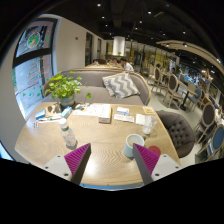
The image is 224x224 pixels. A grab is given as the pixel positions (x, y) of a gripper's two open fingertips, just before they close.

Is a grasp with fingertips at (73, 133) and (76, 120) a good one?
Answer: No

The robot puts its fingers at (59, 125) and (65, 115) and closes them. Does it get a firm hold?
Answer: No

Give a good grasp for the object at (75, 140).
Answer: [[58, 129], [70, 124]]

